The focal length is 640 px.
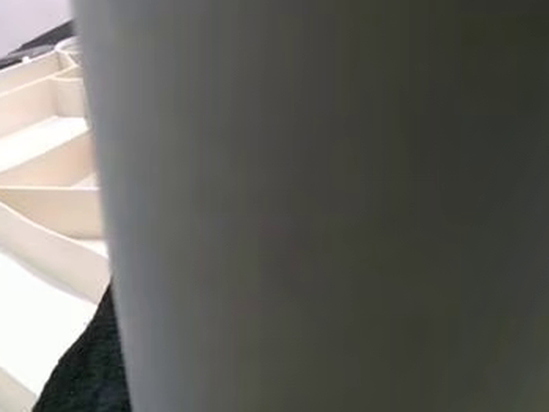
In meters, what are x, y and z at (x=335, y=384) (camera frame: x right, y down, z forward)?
(0.005, 0.015, 0.056)

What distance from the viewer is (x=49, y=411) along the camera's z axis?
0.067 meters

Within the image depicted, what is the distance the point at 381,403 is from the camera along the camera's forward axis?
5.6 cm

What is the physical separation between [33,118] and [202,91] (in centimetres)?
42.2

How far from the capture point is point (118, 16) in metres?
0.049

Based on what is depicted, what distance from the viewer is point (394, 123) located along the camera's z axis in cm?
4.5

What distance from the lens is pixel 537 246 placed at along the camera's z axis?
0.050 m

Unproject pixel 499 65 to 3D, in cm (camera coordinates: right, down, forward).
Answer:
(1.5, -1.0, 4.4)

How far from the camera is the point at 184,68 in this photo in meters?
0.048

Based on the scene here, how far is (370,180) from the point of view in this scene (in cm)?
4.7

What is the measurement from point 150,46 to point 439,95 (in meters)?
0.022

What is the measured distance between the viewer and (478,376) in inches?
2.14

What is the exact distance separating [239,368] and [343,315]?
0.011 meters

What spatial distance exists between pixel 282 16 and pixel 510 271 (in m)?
0.026

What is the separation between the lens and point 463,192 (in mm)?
48

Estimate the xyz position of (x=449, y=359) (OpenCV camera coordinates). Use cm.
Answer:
(1.4, 1.3, 5.4)
